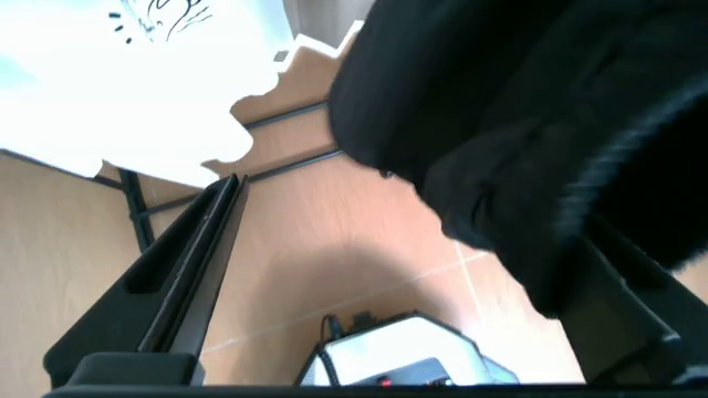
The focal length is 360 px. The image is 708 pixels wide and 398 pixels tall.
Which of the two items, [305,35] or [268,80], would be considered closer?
[268,80]

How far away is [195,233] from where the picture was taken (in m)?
0.126

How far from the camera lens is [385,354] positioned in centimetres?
80.3

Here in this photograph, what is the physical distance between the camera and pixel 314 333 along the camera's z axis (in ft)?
3.467

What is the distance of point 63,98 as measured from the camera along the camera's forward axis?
12.84 inches

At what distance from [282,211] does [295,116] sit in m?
0.307

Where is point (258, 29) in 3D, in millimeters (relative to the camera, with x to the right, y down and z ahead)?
(-173, -319, 687)

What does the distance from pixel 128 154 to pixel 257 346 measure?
777 millimetres

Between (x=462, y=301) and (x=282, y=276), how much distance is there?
54.8cm

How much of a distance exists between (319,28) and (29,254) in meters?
1.080

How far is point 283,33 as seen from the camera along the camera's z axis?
0.808 metres

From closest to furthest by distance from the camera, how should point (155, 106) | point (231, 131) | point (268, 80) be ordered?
point (155, 106) < point (231, 131) < point (268, 80)

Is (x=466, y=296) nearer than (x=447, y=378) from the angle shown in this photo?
No

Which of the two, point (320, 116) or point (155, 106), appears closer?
point (155, 106)

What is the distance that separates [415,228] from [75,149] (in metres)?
0.924

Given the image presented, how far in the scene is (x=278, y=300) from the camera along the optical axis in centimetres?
106.9

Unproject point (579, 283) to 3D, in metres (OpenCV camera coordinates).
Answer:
(0.072, 0.027, 0.113)

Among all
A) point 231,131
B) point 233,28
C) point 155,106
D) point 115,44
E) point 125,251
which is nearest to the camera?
point 115,44

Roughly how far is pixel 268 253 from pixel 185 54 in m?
0.651

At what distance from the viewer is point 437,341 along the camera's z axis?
81.4cm

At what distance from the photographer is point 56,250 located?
3.455 feet

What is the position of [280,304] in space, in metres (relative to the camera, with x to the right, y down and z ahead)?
(-0.204, 0.314, 1.067)

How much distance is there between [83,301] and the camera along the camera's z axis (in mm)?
1035
